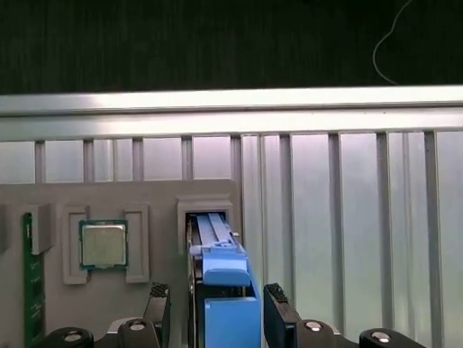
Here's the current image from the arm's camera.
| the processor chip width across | 34 mm |
